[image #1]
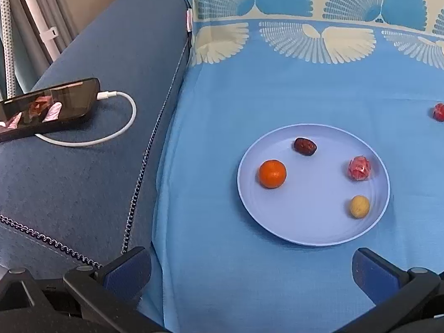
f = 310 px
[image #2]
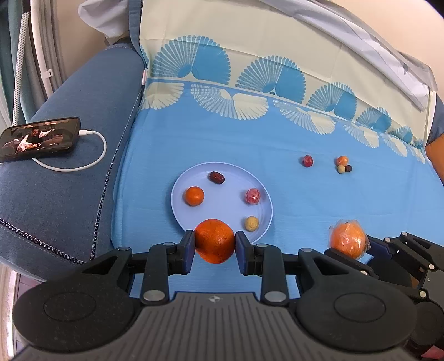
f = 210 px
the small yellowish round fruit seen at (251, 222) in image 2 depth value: 14.6 in
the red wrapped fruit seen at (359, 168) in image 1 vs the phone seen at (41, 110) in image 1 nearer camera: The phone
